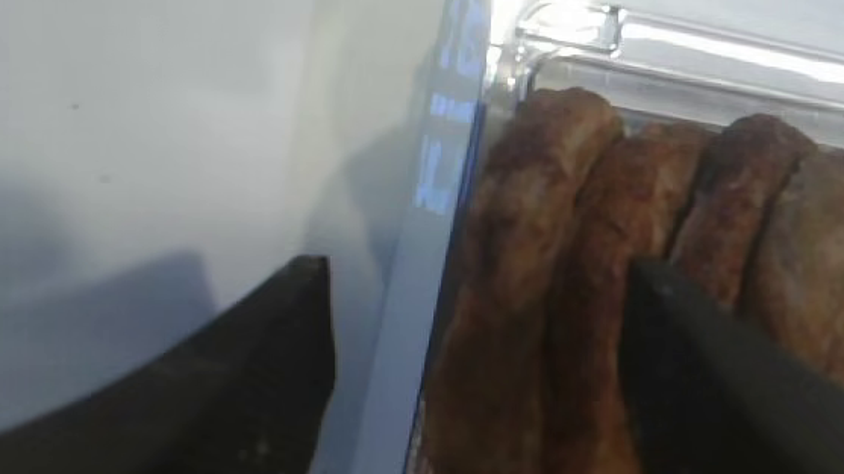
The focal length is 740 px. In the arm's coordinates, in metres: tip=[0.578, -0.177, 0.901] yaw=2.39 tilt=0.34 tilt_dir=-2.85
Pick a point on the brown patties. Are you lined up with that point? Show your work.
Brown patties: at (600, 276)
Going straight down, the gripper lands at: (480, 311)
Gap right in the image ≈ 0.025 m
Gap up in the image ≈ 0.003 m
Image right, in the arm's axes = (cos(yaw), sin(yaw)) = (cos(2.39), sin(2.39)) = (-0.731, 0.683)
Image up, in the arm's axes = (-sin(yaw), cos(yaw)) = (-0.683, -0.731)
Move = gap right × image right + gap up × image up = 0.025 × (-0.731, 0.683) + 0.003 × (-0.683, -0.731) = (-0.020, 0.015) m
Goal = tip + move = (0.578, -0.177) + (-0.020, 0.015) = (0.558, -0.162) m
Distance to move = √((-0.020)² + 0.015²) = 0.025 m
Lined up (within 0.02 m)? 0.025 ≥ 0.02, so no
